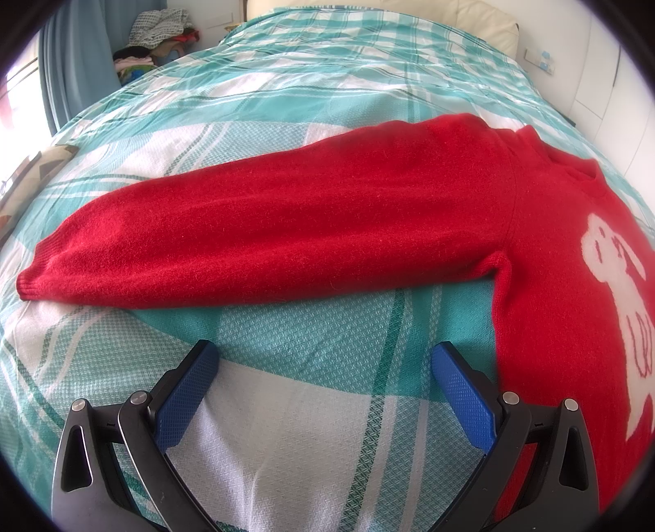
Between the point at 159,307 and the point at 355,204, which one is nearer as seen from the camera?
the point at 159,307

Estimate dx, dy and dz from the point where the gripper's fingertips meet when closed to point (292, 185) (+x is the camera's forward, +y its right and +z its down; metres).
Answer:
(0.003, -0.018, -0.082)

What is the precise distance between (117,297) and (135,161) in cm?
14.8

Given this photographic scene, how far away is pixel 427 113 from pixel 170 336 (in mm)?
252

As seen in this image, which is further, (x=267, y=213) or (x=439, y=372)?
(x=267, y=213)

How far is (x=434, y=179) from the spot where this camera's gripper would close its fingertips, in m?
0.112

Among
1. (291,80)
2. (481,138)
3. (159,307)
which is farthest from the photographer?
(291,80)

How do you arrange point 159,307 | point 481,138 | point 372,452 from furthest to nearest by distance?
1. point 481,138
2. point 159,307
3. point 372,452

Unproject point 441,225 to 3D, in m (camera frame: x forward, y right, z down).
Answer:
(0.117, 0.060, -0.023)

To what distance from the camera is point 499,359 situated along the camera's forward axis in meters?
0.086

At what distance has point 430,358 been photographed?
91mm

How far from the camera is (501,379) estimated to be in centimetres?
8.2

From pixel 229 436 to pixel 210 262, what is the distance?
0.075 m

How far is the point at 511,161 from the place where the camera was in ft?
0.478

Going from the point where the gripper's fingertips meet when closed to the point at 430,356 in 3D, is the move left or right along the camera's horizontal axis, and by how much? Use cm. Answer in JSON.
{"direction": "right", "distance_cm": 4.3}

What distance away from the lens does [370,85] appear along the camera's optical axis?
232 millimetres

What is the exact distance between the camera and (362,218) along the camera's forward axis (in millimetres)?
120

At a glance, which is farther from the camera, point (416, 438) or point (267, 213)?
point (267, 213)

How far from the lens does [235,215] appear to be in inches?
4.72

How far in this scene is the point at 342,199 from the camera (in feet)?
0.410

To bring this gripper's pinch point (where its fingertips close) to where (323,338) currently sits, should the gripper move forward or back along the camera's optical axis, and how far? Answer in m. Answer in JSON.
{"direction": "back", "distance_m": 0.037}

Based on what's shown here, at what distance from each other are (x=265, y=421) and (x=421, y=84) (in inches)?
16.33

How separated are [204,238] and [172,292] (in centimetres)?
3.1

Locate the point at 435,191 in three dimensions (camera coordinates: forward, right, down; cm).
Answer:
(12.9, 6.3, -4.5)

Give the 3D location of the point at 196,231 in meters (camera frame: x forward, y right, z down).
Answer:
(0.115, -0.064, -0.020)

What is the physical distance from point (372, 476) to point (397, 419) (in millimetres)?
24

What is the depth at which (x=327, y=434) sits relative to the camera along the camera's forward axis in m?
0.074
